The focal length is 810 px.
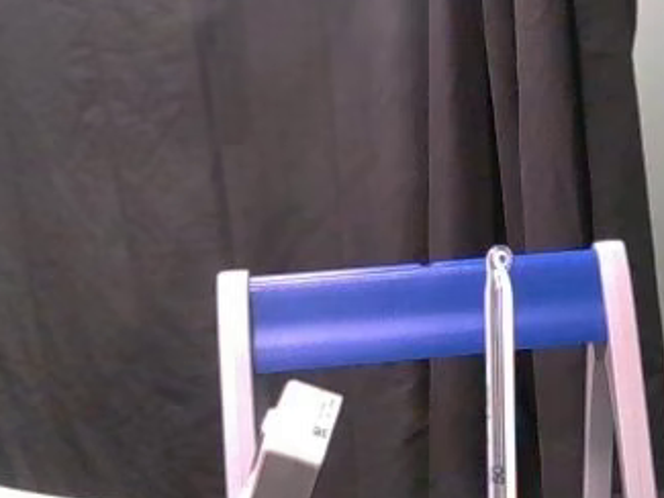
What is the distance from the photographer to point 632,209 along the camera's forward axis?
89.9 centimetres

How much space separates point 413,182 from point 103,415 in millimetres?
674

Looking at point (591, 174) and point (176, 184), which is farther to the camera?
point (176, 184)

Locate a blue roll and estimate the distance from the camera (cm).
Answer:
[428, 313], 57.5 cm

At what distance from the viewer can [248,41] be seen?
127.2 cm

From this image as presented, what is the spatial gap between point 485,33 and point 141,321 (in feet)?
2.412

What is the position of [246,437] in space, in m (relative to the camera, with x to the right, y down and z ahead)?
(-0.057, 0.129, 0.560)

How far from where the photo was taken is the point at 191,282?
4.410ft

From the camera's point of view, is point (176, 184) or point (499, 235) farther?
point (176, 184)

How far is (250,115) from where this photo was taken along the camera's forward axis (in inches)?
50.55

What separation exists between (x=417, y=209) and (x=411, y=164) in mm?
65

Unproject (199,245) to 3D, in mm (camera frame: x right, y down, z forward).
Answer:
(-207, -5, 1332)

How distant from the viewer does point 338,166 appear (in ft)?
4.103

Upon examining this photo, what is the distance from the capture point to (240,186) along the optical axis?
1.302m

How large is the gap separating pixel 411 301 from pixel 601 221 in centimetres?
41.7

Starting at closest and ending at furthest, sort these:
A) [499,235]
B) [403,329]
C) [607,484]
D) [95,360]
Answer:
[403,329] → [607,484] → [499,235] → [95,360]

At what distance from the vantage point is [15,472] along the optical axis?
147.6cm

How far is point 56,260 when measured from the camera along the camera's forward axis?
141.0 centimetres
